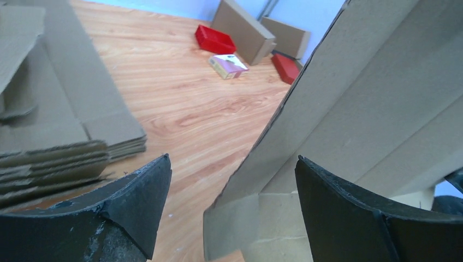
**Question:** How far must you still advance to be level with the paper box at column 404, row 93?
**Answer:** 3.5cm

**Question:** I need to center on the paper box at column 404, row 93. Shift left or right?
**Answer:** Right

